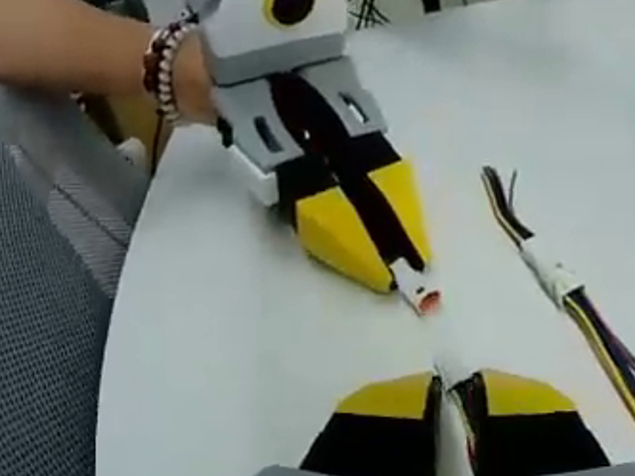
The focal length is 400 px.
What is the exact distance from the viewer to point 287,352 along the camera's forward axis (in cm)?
16.4

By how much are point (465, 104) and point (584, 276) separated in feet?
0.61

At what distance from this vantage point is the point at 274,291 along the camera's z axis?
19.3cm

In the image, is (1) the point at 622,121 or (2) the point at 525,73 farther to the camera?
(2) the point at 525,73

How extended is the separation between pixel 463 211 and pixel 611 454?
0.438 feet

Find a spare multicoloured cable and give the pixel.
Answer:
[582, 322]

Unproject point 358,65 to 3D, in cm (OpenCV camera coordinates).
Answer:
(3.9, -19.1, 42.3)

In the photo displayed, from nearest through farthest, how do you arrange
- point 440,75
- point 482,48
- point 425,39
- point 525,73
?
1. point 525,73
2. point 440,75
3. point 482,48
4. point 425,39

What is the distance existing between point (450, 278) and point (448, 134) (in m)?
0.12

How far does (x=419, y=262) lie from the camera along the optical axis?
16.3 cm

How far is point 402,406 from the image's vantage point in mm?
92

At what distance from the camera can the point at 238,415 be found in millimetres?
148

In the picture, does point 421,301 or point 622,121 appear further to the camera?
point 622,121

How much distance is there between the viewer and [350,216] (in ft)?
0.55

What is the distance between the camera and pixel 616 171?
17.0 cm

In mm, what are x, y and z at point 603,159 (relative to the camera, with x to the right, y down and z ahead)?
(156, -42, 180)

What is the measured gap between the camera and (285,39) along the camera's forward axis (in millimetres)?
188

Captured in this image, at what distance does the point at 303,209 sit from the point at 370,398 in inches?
3.45
